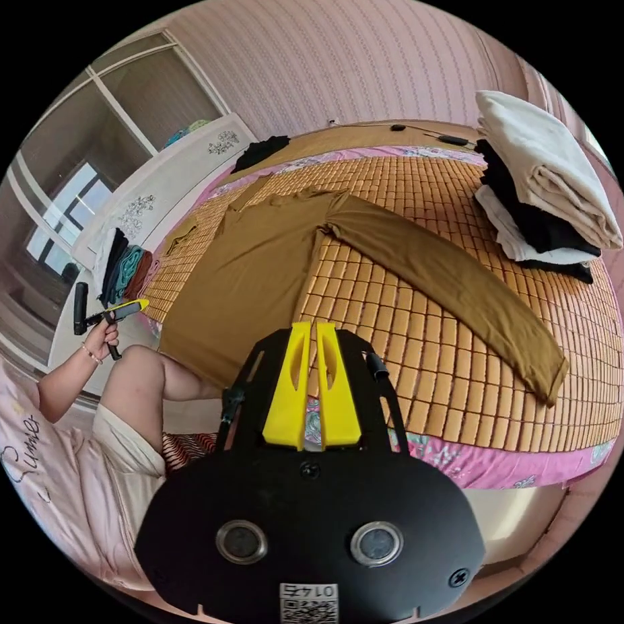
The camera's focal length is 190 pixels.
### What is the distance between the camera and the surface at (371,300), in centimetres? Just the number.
27

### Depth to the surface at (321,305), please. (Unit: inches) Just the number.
12

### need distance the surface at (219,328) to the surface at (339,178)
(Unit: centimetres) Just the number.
55

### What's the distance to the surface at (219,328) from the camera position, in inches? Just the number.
14

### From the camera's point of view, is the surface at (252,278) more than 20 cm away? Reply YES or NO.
YES

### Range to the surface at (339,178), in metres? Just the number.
0.50

